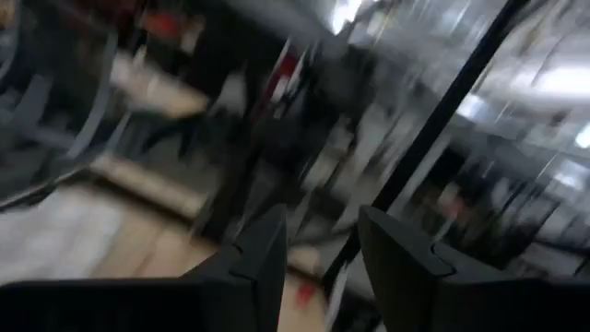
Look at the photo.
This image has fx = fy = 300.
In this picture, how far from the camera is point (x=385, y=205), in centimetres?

79.9 cm.

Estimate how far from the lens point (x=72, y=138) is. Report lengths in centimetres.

160.2 cm.

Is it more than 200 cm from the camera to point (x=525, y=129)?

Yes.

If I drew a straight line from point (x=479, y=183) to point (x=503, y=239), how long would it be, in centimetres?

69.9 cm.

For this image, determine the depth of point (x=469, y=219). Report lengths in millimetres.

3618 mm.

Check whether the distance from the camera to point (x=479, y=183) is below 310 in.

Yes.

